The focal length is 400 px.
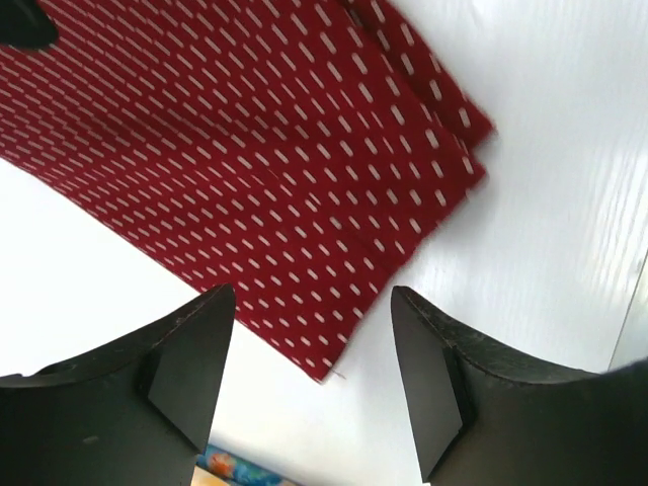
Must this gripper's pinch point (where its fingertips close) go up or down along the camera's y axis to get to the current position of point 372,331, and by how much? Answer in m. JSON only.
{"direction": "down", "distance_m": 0.033}

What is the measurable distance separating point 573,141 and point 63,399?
19.0 cm

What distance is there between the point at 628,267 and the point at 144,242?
0.282 metres

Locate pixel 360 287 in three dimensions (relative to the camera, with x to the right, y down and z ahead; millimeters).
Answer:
(19, 21, 222)

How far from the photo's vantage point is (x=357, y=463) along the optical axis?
270 millimetres

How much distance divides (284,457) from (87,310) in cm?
22.0

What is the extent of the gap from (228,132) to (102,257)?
18.3 cm

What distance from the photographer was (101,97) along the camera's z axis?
248 mm

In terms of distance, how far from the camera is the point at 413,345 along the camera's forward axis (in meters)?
0.113

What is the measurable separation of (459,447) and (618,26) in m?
0.165

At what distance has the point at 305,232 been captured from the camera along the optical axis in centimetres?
22.3

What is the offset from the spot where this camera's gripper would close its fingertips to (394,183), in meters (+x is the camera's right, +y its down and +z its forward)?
(0.039, -0.048, 0.046)

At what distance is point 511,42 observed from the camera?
0.537 ft

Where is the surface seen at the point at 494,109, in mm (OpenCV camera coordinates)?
(74, -61, 174)

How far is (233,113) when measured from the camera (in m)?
0.217

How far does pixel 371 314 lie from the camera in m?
0.232

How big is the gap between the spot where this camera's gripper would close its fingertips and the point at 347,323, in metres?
0.091

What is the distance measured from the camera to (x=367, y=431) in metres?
0.259

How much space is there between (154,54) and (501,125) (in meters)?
0.191

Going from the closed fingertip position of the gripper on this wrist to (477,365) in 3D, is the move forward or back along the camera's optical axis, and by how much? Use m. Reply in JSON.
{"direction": "back", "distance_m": 0.077}

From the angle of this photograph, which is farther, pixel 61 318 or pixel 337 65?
pixel 61 318

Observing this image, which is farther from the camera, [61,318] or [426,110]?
[61,318]

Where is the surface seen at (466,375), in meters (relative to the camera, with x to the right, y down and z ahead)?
(0.025, 0.023, 0.071)

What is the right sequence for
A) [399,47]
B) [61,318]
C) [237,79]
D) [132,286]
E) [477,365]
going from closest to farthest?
[477,365]
[399,47]
[237,79]
[132,286]
[61,318]

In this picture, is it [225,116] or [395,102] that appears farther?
[225,116]

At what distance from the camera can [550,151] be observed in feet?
0.555

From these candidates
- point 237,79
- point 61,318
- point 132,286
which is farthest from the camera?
point 61,318
